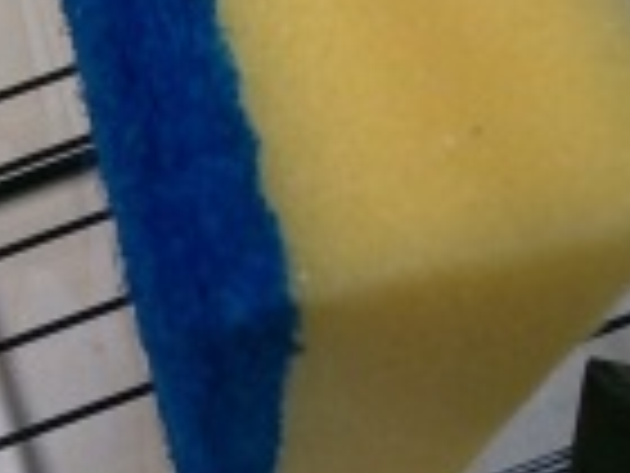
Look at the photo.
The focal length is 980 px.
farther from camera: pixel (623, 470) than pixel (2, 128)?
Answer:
nope
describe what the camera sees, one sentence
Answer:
A close-up of a yellow sponge with a blue scrubbing layer, in front of thin black bars over a pale surface, with a dark object at the lower right edge.
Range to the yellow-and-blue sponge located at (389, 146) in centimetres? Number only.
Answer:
6.1
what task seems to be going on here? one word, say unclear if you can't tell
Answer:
unclear
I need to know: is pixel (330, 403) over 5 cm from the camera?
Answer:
yep
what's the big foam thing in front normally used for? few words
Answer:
scrubbing and cleaning
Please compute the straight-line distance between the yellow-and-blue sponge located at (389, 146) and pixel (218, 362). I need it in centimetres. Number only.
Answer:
1.7
